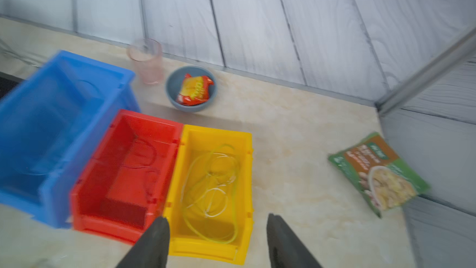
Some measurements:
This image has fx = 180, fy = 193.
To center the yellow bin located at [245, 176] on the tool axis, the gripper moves 1.5 in right and 4.5 in down.
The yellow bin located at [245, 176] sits 11.0 in from the camera.
